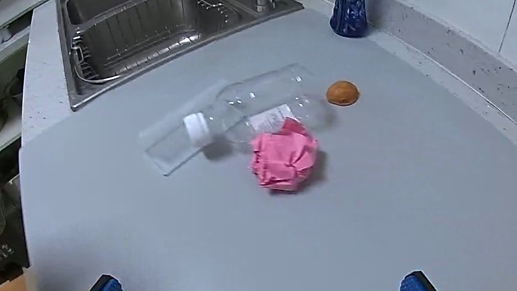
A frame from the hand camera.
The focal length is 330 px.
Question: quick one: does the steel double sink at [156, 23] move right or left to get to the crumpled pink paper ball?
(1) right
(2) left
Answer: (1)

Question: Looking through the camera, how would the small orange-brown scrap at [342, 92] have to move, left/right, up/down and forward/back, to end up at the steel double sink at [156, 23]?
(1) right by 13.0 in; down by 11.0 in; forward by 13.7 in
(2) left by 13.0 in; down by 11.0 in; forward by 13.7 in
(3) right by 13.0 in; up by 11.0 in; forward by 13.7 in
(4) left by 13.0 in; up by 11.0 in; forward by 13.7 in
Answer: (4)

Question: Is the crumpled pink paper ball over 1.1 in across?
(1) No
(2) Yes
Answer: (2)

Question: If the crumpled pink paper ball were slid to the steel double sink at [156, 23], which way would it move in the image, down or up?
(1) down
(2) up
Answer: (2)

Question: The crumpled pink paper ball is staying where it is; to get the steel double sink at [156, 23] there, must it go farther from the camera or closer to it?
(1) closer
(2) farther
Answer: (1)

